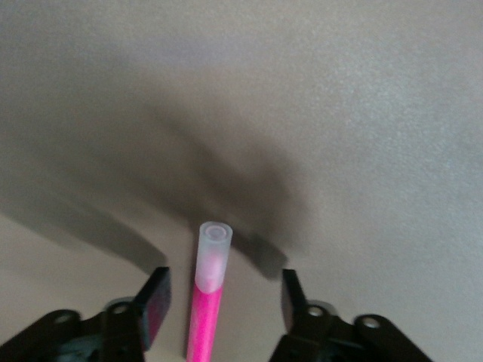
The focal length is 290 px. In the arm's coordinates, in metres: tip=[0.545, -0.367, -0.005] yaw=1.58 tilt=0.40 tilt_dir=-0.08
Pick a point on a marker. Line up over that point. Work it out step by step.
Marker: pixel (206, 309)
Where the gripper would land: (225, 294)
Error right in the picture ≈ -0.010 m
Error up in the picture ≈ -0.005 m
Picture right, in the arm's axes = (cos(yaw), sin(yaw)) = (cos(1.58), sin(1.58)) = (-0.009, 1.000)
Picture up, in the arm's axes = (-sin(yaw), cos(yaw)) = (-1.000, -0.009)
Move = error right · picture right + error up · picture up = -0.010 · (-0.009, 1.000) + (-0.005) · (-1.000, -0.009) = (0.005, -0.010) m
Goal = tip + move = (0.545, -0.367) + (0.005, -0.010) = (0.550, -0.377) m
Distance to move = √(0.005² + (-0.010)²) = 0.011 m
Lined up before moving (within 0.02 m)? 0.011 < 0.02, so yes
